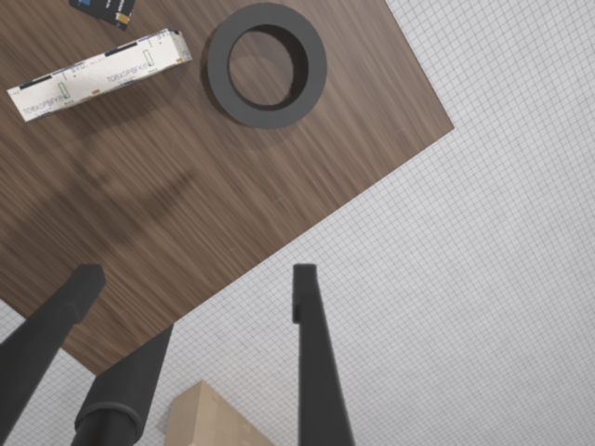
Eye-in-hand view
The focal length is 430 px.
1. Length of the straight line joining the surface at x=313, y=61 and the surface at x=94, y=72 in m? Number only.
0.191
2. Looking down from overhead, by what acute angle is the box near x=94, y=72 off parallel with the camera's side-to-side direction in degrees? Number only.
19
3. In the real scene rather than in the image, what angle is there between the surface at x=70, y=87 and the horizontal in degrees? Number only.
0
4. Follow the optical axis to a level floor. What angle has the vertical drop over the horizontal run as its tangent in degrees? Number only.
67
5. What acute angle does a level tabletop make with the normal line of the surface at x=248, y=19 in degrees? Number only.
90
